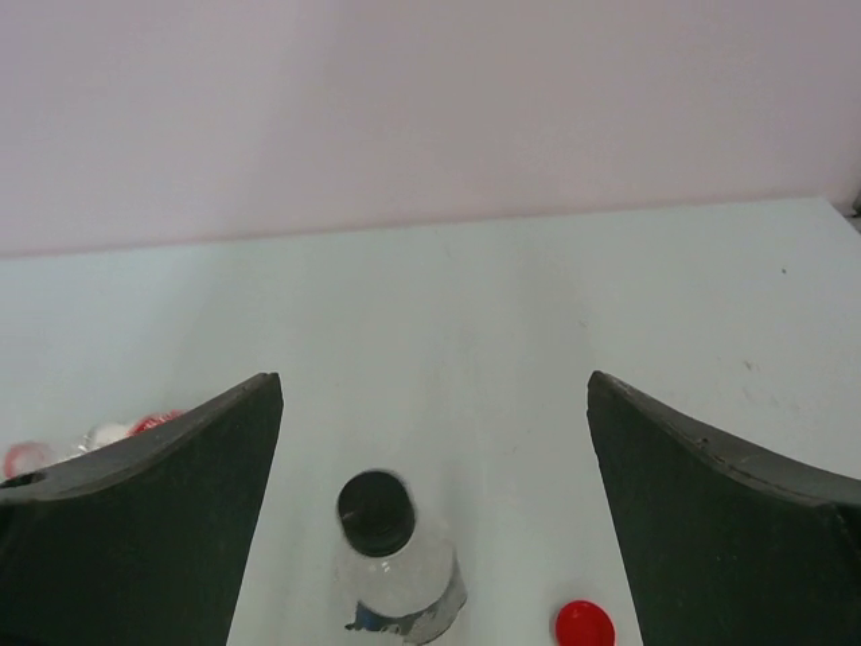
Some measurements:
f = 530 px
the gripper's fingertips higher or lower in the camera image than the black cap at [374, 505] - Higher.
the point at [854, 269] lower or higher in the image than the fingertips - Higher.
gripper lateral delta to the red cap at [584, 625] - 8.4 cm to the right.
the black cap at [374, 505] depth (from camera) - 20.2 cm.
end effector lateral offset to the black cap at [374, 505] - 2.3 cm to the left.
